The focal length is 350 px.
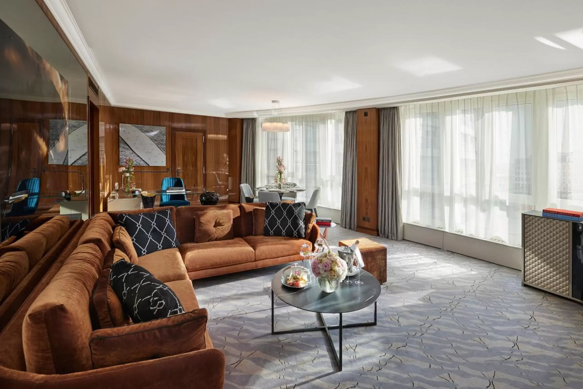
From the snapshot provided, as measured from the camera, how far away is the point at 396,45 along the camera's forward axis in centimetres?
312

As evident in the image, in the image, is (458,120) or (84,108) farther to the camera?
(458,120)

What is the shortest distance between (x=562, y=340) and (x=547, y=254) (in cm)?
121

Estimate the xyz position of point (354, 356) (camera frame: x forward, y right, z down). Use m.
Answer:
(2.53, 0.46, 1.16)

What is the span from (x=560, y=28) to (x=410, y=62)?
1.31 m

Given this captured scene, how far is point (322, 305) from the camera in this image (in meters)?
2.45

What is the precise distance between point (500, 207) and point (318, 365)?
3.71 meters

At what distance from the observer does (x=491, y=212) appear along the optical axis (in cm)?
485

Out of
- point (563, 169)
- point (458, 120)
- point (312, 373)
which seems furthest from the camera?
point (458, 120)

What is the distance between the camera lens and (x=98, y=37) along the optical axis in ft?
10.4

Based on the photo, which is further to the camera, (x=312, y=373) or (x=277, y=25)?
(x=277, y=25)

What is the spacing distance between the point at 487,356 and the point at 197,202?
22.5 feet

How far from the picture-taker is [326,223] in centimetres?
483

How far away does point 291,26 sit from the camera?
2.76 meters

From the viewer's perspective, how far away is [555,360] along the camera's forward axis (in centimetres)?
248

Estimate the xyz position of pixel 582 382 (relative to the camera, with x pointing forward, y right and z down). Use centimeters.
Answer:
(225, 187, 120)

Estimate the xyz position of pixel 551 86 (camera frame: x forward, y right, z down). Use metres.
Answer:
(4.03, 3.07, -1.27)

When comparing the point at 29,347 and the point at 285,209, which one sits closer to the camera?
the point at 29,347

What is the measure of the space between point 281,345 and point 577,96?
14.3ft

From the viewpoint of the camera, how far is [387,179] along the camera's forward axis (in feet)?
20.1

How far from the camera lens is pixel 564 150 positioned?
414 cm

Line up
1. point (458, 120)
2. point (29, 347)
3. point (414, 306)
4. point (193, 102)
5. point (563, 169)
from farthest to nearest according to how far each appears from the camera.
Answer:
point (193, 102), point (458, 120), point (563, 169), point (414, 306), point (29, 347)

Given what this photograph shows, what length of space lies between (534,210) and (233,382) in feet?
13.6
